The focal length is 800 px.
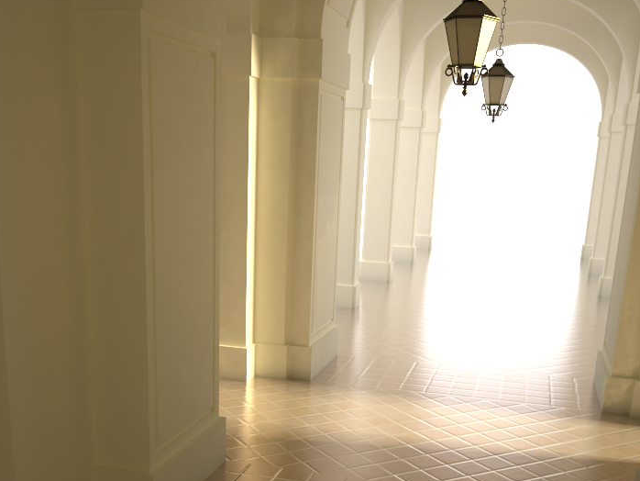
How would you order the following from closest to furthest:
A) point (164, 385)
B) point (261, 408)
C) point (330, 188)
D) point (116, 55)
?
point (116, 55), point (164, 385), point (261, 408), point (330, 188)

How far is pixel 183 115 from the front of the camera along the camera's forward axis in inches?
242

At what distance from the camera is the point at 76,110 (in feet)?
18.2

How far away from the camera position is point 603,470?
732cm

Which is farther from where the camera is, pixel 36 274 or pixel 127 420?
pixel 127 420

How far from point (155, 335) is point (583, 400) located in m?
5.97

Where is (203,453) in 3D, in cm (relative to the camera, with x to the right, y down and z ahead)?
(-100, 178, 662)

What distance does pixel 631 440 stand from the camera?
823cm

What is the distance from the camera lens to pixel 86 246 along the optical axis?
5.69 meters

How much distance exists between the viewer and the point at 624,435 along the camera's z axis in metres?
8.37

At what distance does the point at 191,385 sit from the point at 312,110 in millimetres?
4399

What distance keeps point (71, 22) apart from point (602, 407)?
6.94 m

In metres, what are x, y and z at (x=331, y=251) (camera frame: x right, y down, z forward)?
(0.15, 0.15, 10.93)

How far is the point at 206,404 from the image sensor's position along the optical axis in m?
6.79

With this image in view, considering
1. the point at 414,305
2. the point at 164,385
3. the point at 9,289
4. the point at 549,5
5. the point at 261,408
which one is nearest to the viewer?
the point at 9,289

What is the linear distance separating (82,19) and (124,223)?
1306 mm

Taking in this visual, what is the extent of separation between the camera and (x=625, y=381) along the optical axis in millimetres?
9111

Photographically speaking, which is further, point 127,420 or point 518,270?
point 518,270

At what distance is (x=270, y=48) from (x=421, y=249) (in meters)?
17.2

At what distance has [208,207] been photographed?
6.67 metres

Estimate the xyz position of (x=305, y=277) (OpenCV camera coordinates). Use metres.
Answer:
(-0.18, 0.46, 10.02)

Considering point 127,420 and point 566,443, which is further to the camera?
point 566,443

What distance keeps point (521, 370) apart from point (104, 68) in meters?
7.47
